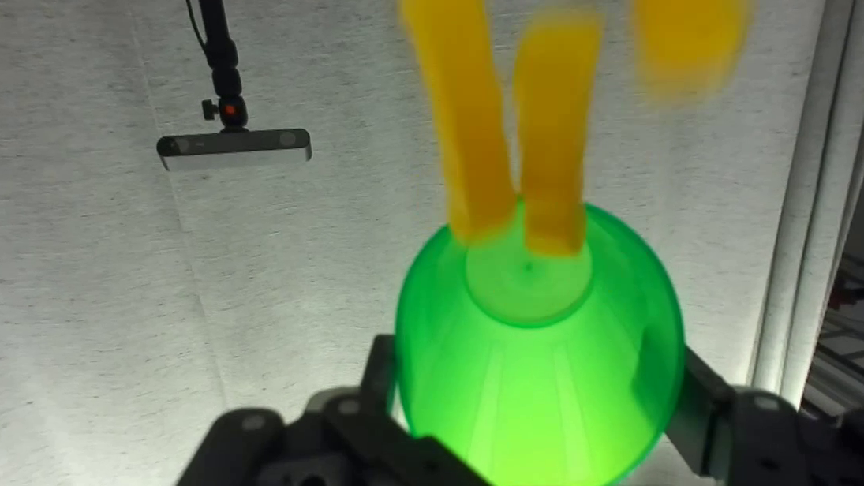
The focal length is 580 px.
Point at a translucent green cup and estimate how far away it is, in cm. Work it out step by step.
Pixel: (541, 336)
Opposite edges: (396, 347), (684, 347)
Span in the image = 684 − 396 = 288 px
Actual span ≈ 7.0 cm
Depth = focal length × actual span ÷ span in the image = 580 × 7.0 ÷ 288 = 14.1 cm
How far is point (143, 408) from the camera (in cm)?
104.6
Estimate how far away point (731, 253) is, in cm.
115.5
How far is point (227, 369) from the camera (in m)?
1.060
